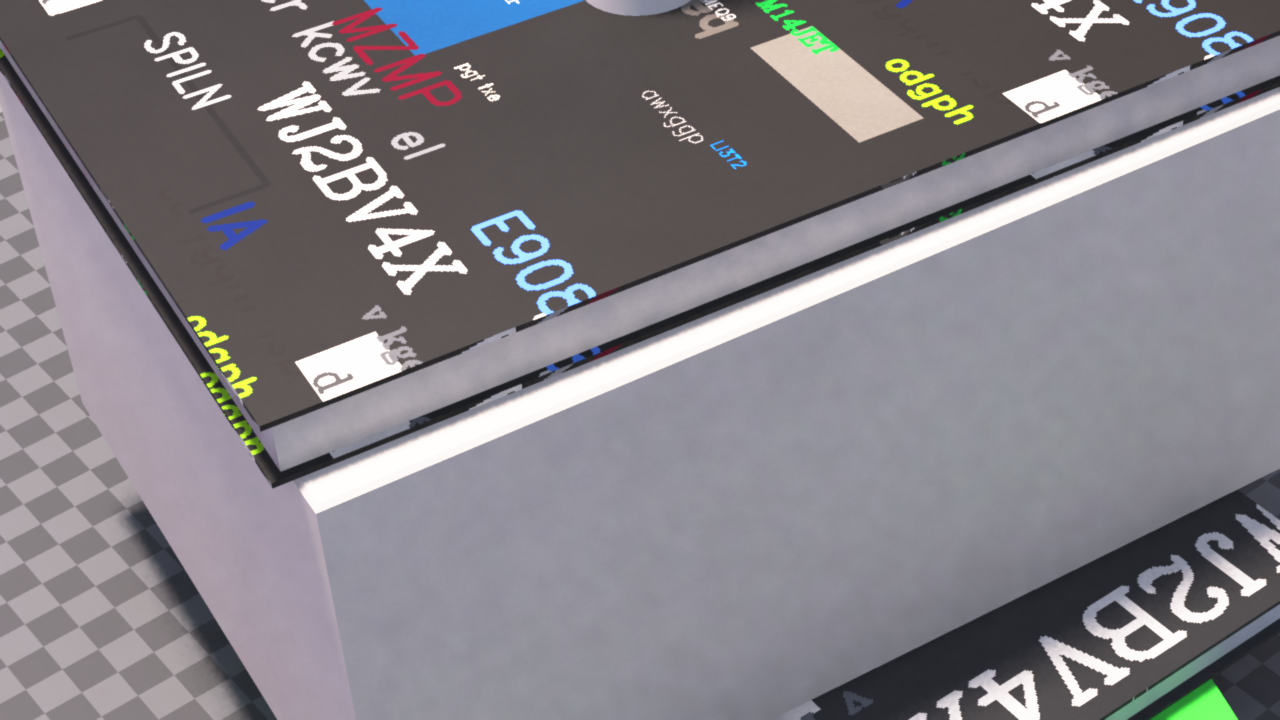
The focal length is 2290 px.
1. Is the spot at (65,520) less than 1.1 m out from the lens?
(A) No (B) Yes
(B) Yes
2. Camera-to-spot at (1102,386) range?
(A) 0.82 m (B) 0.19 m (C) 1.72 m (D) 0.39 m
(D) 0.39 m
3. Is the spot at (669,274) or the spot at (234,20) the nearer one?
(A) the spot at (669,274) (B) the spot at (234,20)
(A) the spot at (669,274)
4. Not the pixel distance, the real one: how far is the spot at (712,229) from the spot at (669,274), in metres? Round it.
0.01 m
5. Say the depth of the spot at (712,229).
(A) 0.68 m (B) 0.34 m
(B) 0.34 m
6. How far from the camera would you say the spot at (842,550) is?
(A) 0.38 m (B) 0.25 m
(A) 0.38 m
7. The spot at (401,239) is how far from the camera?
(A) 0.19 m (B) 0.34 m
(B) 0.34 m
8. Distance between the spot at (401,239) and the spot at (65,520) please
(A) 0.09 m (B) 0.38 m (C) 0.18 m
(C) 0.18 m
